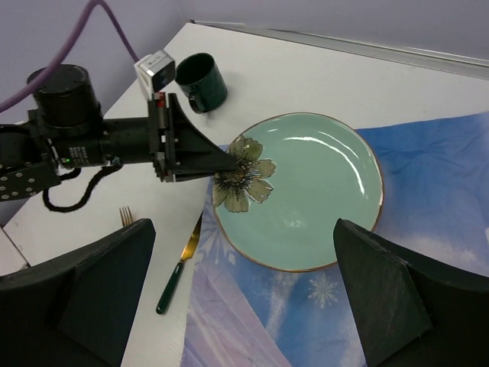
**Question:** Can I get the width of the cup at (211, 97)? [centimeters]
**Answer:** 7.7 centimeters.

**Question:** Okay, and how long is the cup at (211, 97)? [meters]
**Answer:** 0.117 meters.

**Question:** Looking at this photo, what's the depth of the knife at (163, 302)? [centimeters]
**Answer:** 46.0 centimeters.

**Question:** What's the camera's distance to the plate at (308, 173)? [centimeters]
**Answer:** 35.9 centimeters.

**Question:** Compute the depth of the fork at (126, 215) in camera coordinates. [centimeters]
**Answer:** 57.4 centimeters.

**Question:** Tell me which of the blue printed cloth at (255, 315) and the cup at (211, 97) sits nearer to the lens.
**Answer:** The blue printed cloth.

